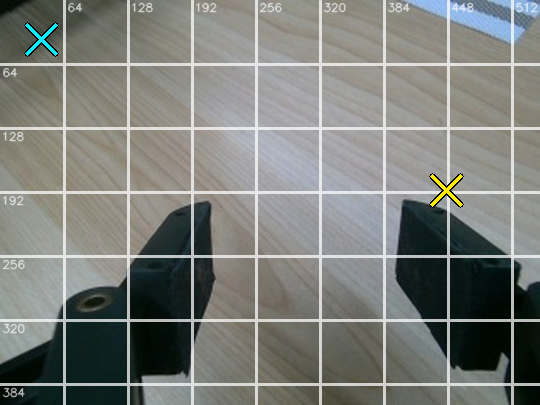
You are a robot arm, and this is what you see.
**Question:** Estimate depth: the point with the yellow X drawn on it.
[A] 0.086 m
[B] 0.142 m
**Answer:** [B] 0.142 m

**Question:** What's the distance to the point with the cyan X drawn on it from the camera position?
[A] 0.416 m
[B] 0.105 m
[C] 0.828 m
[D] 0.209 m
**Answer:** [D] 0.209 m

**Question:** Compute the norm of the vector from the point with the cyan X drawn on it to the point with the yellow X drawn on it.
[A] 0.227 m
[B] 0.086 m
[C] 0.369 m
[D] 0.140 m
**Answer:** [A] 0.227 m

